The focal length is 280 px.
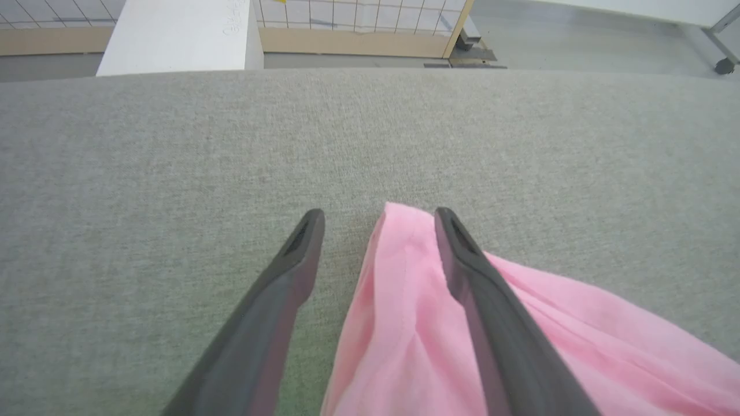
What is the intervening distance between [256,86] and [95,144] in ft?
0.236

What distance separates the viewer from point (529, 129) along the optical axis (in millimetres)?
158

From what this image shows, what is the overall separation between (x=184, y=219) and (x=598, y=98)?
247 mm

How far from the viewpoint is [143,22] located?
40.5cm

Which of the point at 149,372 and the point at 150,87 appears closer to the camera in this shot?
the point at 149,372

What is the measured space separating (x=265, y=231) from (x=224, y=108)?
6.6 cm

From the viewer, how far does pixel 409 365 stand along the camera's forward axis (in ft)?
0.323

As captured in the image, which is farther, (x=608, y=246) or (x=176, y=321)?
(x=608, y=246)

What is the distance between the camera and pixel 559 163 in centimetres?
15.0

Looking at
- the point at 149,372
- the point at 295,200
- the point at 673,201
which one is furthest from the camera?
the point at 673,201

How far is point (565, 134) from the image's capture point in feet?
0.530

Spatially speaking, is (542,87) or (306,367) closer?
(306,367)

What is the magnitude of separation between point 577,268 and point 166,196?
17.3 cm

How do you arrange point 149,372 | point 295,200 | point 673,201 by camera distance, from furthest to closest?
point 673,201 > point 295,200 > point 149,372

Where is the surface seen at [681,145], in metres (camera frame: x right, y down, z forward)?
(0.209, -0.035, 0.182)

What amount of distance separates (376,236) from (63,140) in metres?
0.136

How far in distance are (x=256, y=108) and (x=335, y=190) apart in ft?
0.187

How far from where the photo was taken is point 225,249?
0.103 metres

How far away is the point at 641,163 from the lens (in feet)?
0.537

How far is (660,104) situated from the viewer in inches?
7.83

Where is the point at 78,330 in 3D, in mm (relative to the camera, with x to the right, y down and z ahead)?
(-90, 41, 85)

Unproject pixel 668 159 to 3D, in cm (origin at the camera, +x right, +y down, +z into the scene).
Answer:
(18.8, -2.5, 17.1)

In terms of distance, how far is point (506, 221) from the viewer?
12.8 cm
